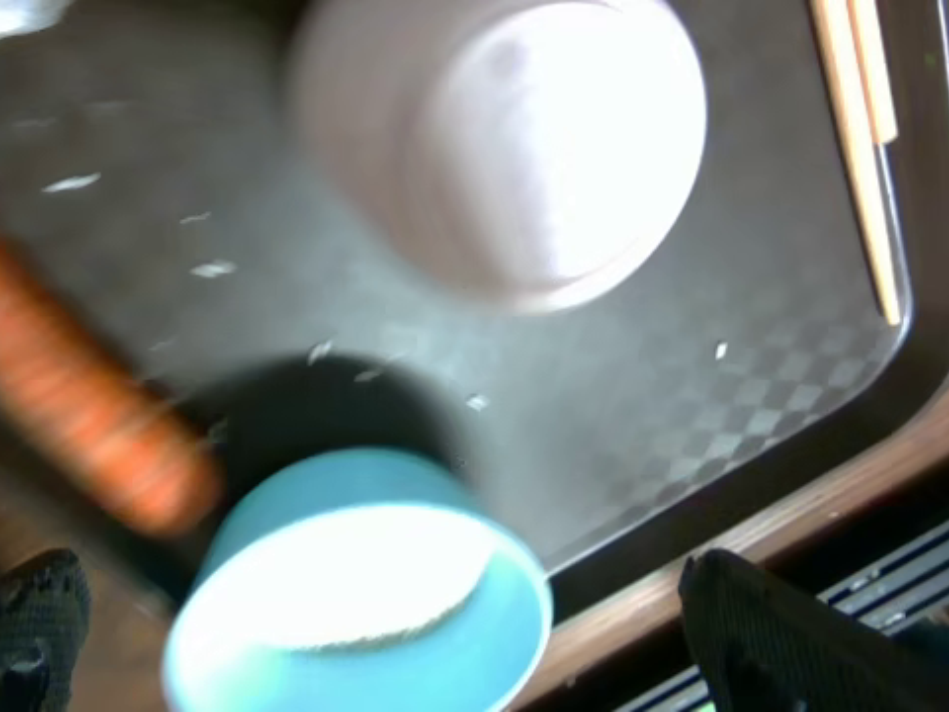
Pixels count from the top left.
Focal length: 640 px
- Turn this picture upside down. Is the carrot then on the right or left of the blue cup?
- right
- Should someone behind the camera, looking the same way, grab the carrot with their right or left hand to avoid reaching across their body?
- left
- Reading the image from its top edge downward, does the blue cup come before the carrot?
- no
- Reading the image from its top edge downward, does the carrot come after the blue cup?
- no
